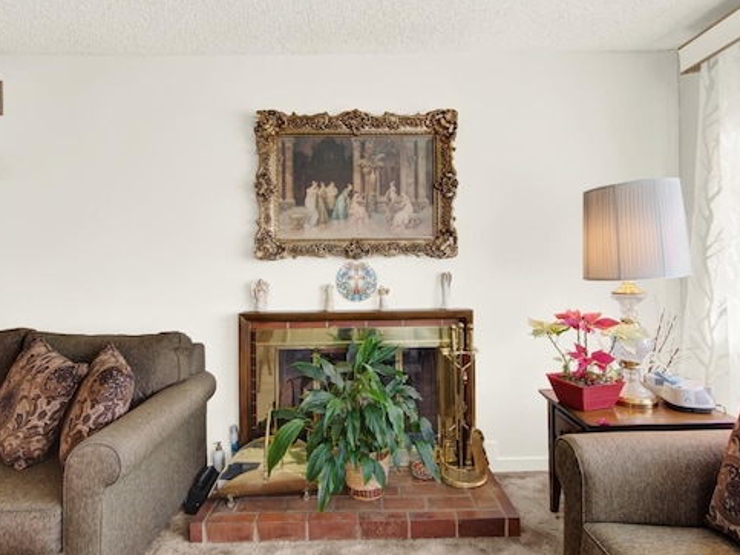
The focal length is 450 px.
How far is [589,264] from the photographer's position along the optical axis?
2.01 m

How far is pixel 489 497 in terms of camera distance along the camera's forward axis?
2.11 m

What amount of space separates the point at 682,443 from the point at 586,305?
1.31 m

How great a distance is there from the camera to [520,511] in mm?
2238

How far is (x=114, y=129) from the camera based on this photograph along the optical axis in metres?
2.56

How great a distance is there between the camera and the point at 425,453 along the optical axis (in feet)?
6.80

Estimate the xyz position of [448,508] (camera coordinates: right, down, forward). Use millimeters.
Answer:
(341, 1011, 2021)

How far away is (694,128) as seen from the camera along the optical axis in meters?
2.54

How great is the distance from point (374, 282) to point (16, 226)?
2.10m

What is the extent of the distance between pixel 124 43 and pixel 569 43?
2.48 meters

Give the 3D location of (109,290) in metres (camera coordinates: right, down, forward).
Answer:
(-1.51, 0.07, 2.58)

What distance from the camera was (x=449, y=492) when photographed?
7.01 feet

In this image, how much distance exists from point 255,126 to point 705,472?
8.23 feet

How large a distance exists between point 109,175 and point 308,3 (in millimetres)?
1490

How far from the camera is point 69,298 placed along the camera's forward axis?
8.44 ft

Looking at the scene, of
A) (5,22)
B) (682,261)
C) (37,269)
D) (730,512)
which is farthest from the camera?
(37,269)

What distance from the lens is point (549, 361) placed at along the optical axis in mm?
2698

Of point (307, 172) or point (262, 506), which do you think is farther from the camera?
point (307, 172)

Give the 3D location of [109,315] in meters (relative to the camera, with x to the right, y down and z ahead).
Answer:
(-1.51, 0.21, 2.59)

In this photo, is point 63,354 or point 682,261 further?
point 63,354

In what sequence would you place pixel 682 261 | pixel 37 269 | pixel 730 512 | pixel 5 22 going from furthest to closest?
pixel 37 269 > pixel 5 22 > pixel 682 261 > pixel 730 512

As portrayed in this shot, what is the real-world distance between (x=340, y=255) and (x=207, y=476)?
1349 mm

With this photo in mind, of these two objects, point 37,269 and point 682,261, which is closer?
point 682,261
